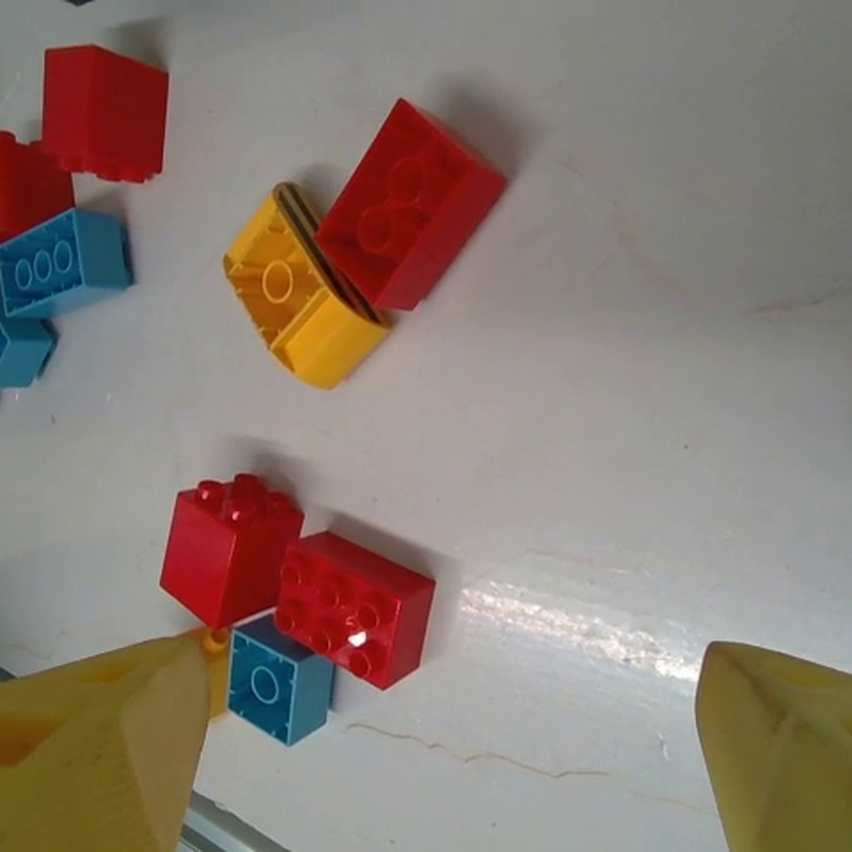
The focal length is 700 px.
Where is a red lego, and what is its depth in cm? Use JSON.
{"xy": [350, 604], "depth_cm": 21.7}
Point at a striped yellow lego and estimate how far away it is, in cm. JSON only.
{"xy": [315, 320], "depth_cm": 21.4}
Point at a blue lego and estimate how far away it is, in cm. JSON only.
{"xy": [279, 682], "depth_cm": 23.5}
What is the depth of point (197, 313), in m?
0.272
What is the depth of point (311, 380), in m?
0.224
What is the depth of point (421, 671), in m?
0.228
